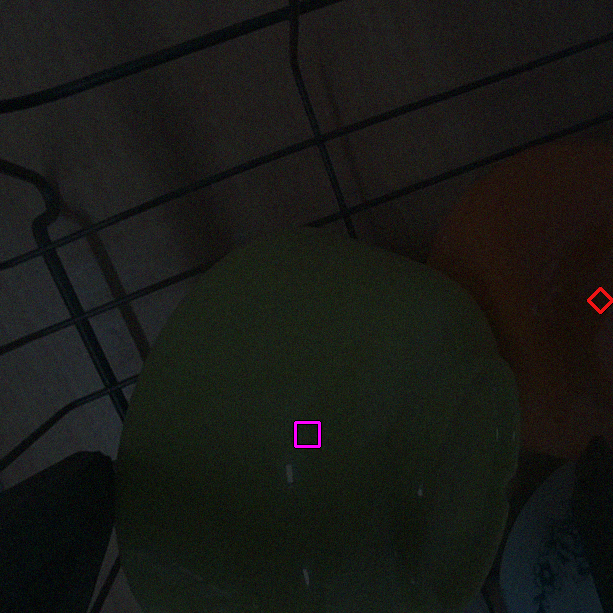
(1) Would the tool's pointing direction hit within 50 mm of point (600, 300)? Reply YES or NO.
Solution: NO
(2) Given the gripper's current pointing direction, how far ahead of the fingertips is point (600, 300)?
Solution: about 52 mm
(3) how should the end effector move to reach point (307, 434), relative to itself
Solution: left: 6 mm, then up: 18 mm, then back: 7 mm
